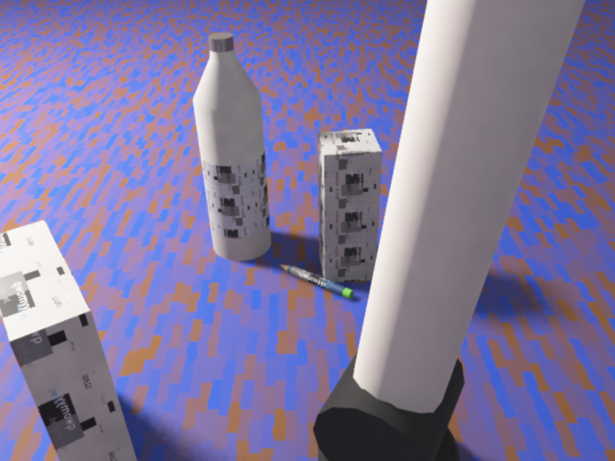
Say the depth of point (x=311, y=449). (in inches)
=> Approximately 22.6 in
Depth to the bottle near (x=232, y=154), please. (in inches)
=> Approximately 29.3 in
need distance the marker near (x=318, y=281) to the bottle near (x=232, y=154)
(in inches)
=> Approximately 8.1 in
